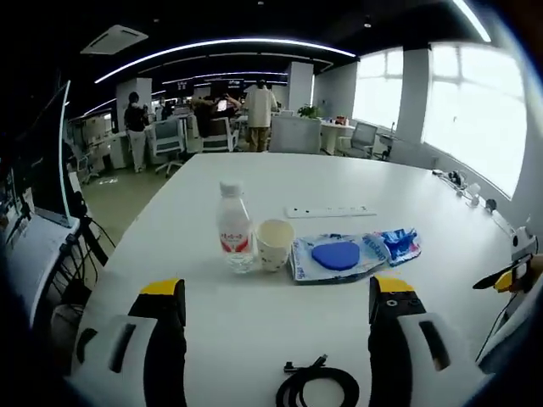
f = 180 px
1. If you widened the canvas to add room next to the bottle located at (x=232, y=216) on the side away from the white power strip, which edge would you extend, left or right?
left
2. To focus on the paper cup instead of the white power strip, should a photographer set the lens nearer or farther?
nearer
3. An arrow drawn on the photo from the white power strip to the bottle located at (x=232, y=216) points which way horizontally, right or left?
left
